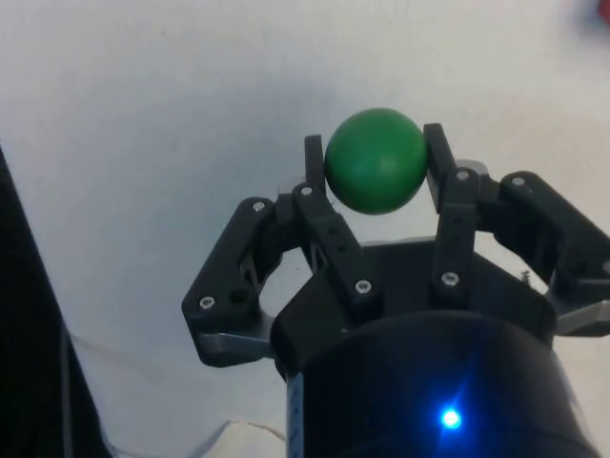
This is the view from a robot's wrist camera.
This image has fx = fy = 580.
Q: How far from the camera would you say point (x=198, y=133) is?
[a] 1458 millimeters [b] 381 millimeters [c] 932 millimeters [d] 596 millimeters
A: b
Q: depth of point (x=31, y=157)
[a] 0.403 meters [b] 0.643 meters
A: a
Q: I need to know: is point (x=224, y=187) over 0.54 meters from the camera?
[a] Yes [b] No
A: b
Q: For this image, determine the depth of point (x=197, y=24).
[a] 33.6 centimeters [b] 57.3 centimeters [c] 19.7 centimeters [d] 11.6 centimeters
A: a
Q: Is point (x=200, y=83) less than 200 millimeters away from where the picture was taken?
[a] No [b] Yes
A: a
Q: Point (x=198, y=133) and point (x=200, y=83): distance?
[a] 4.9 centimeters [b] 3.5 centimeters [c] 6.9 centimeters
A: b
